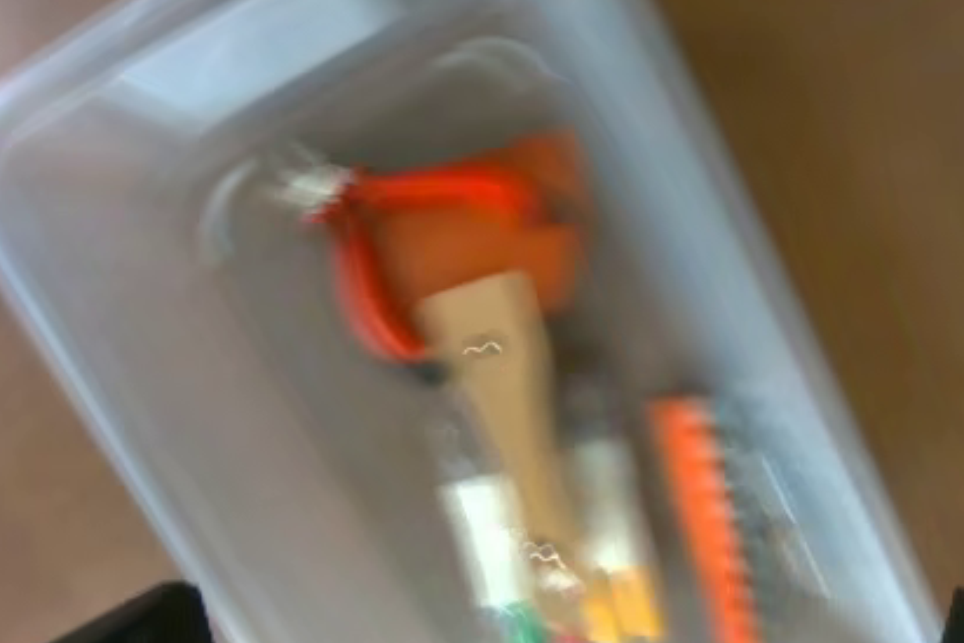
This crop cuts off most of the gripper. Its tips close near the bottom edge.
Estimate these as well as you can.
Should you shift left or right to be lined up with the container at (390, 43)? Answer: left
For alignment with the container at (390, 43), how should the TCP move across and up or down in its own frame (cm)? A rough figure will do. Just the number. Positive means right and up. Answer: [-7, 5]
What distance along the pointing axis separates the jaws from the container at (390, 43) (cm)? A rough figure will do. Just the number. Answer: 26
